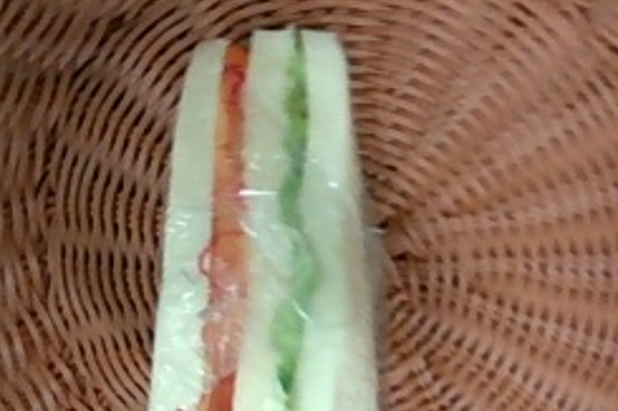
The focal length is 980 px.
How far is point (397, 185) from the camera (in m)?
0.316
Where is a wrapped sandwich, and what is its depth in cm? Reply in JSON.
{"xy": [261, 286], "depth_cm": 24.5}
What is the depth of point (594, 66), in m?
0.303
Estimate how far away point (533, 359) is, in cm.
32.1
